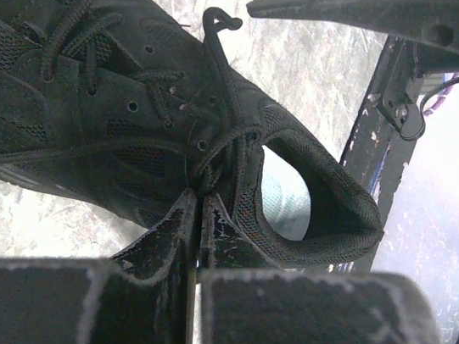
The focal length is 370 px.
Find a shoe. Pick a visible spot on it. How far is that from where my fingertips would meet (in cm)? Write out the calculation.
Where the fingertips would meet: pixel (202, 197), depth ≈ 14.9 cm
Shoe: pixel (32, 66), depth ≈ 12.4 cm
Ahead = object depth - fingertip depth = 12.4 - 14.9 = -2.5 cm
Right of the fingertips ≈ -5.7 cm
Down from the fingertips ≈ -4.7 cm
Distance = √(ahead² + right² + down²) = √((-2.5)² + (-5.7)² + (-4.7)²) = 7.8 cm
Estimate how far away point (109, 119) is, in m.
0.137
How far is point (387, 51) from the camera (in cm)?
39.6
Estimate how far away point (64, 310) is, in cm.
3.2
